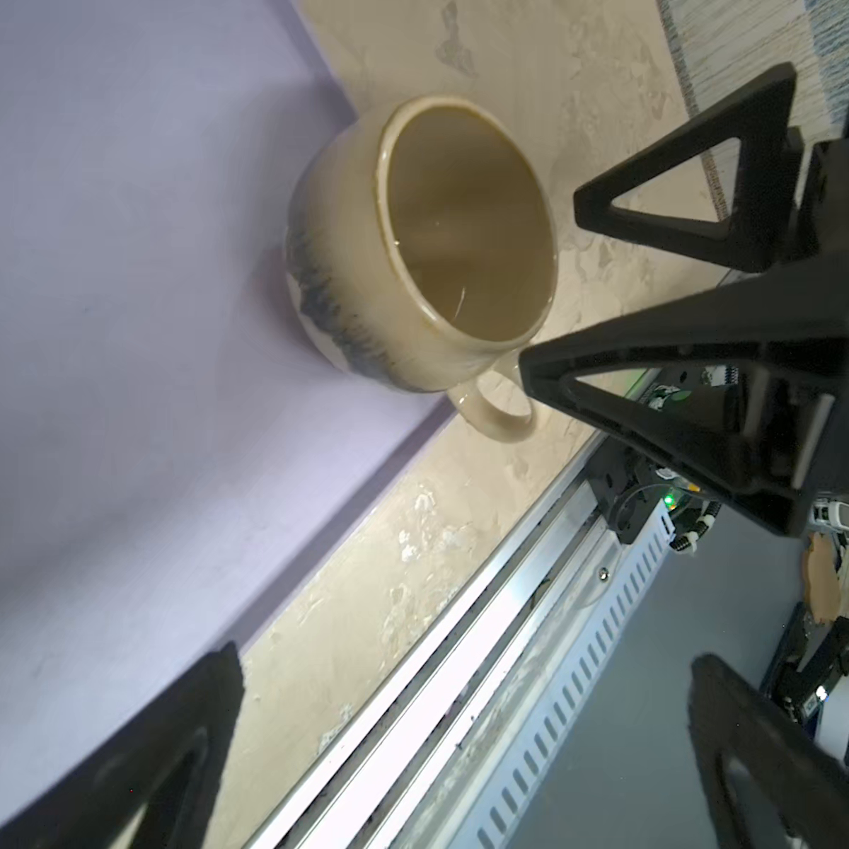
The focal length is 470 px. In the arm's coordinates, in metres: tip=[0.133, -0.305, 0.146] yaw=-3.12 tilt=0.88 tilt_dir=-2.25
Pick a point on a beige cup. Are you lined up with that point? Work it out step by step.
Beige cup: at (456, 241)
Where the gripper would land, going straight down: (258, 586)
Error right in the image ~ 0.059 m
Error up in the image ~ 0.139 m
Image right, in the arm's axes = (cos(yaw), sin(yaw)) = (cos(-3.12), sin(-3.12)) = (-1.000, -0.022)
Image up, in the arm's axes = (-sin(yaw), cos(yaw)) = (0.022, -1.000)
Move = error right * image right + error up * image up = 0.059 * (-1.000, -0.022) + 0.139 * (0.022, -1.000) = (-0.056, -0.140) m
New position = tip + move = (0.133, -0.305) + (-0.056, -0.140) = (0.077, -0.445) m
Length of the move = sqrt((-0.056)**2 + (-0.140)**2) = 0.151 m
Lined up (within 0.02 m)? 0.151 >= 0.02, so no
